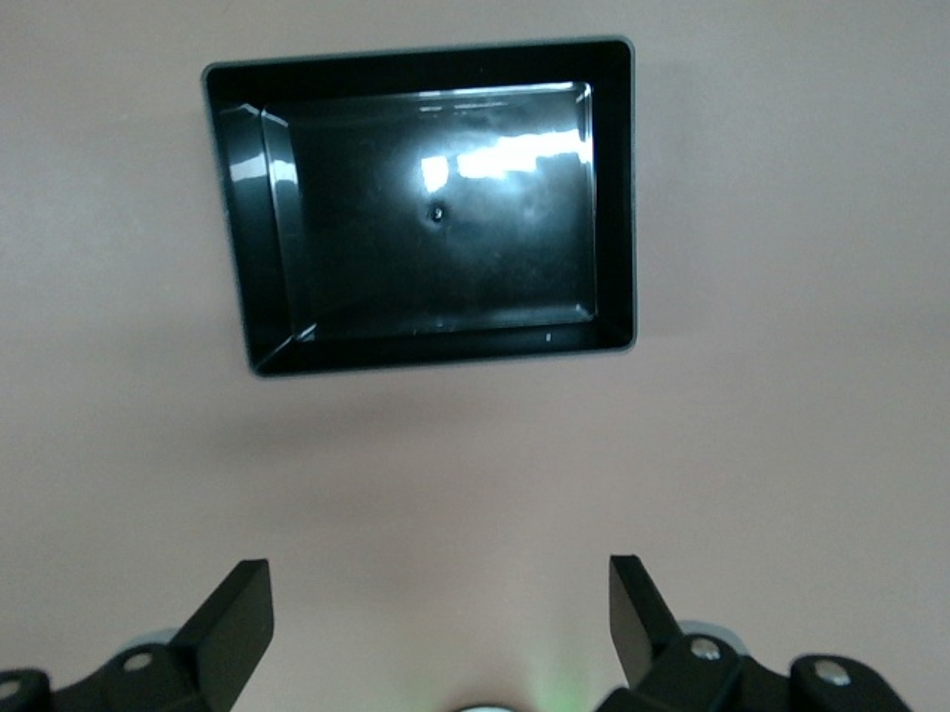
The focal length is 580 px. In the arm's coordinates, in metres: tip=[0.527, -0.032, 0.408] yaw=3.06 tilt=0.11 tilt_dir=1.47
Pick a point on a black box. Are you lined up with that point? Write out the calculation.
Black box: at (630, 193)
Going straight down, the gripper lands at: (464, 324)
Gap right in the picture ≈ 0.137 m
Gap up in the picture ≈ 0.120 m
Picture right, in the arm's axes = (cos(yaw), sin(yaw)) = (cos(3.06), sin(3.06)) = (-0.997, 0.082)
Picture up, in the arm's axes = (-sin(yaw), cos(yaw)) = (-0.082, -0.997)
Move = gap right * picture right + gap up * picture up = 0.137 * (-0.997, 0.082) + 0.120 * (-0.082, -0.997) = (-0.146, -0.108) m
New position = tip + move = (0.527, -0.032) + (-0.146, -0.108) = (0.381, -0.140) m
Distance to move = sqrt((-0.146)^2 + (-0.108)^2) = 0.182 m
Lined up (within 0.02 m)? 0.182 >= 0.02, so no
